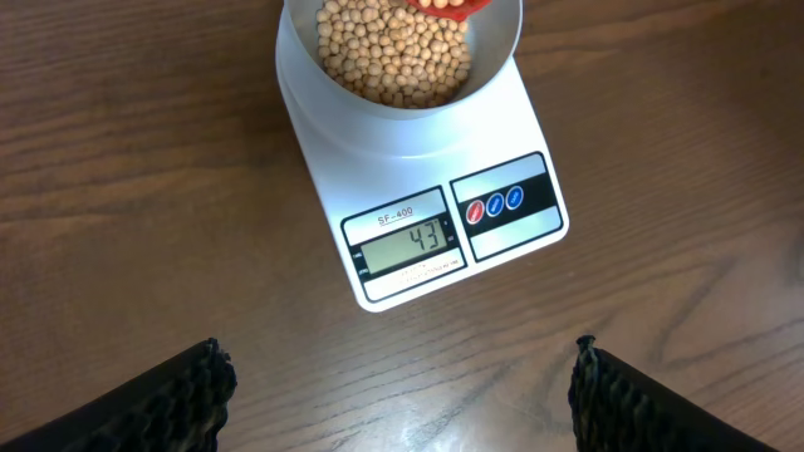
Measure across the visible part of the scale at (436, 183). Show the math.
True size ~ 15.1 cm
Edge pixels: (309, 168), (526, 90)
Size in the image = sqrt((526 - 309)**2 + (168 - 90)**2) = 231 px
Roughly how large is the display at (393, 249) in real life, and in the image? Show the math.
True size ~ 5.1 cm
Edge pixels: (366, 260), (442, 231)
Size in the image = sqrt((442 - 366)**2 + (260 - 231)**2) = 81 px
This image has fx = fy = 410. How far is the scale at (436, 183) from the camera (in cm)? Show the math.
Distance = focal length * true size / size in the image = 410 * 15.1 / 231 = 26.8 cm
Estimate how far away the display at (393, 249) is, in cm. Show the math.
Distance = focal length * true size / size in the image = 410 * 5.1 / 81 = 25.8 cm
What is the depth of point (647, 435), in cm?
7.1
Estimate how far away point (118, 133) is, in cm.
25.1
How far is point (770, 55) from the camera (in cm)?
33.5
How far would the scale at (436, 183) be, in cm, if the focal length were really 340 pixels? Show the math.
Distance = focal length * true size / size in the image = 340 * 15.1 / 231 = 22.2 cm
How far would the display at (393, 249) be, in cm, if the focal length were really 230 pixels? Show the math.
Distance = focal length * true size / size in the image = 230 * 5.1 / 81 = 14.5 cm
